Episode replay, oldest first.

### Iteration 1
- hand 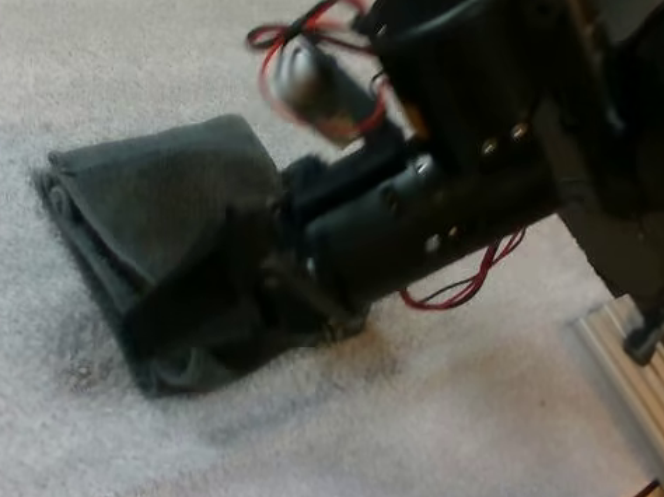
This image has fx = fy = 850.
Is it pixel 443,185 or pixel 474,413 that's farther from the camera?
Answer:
pixel 474,413

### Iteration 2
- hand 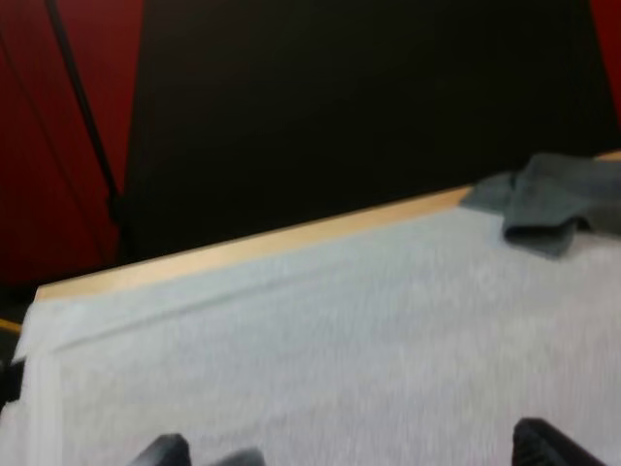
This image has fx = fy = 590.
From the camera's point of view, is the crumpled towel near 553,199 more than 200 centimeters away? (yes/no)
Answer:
no
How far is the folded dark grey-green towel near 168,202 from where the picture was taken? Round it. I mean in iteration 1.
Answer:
~43 centimeters
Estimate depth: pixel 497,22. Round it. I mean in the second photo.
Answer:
~85 centimeters
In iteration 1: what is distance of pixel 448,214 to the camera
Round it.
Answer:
~30 centimeters
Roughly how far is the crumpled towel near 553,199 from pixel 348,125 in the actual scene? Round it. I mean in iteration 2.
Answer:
~36 centimeters
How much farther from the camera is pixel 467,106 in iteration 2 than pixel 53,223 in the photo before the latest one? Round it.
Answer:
50 centimeters
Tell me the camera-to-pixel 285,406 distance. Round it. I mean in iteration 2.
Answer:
~49 centimeters
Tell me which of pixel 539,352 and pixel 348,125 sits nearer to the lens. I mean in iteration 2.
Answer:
pixel 539,352
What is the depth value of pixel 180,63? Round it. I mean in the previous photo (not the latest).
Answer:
~51 centimeters
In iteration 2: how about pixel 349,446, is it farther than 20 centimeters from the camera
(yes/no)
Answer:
yes
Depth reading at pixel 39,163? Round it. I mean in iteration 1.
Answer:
~42 centimeters
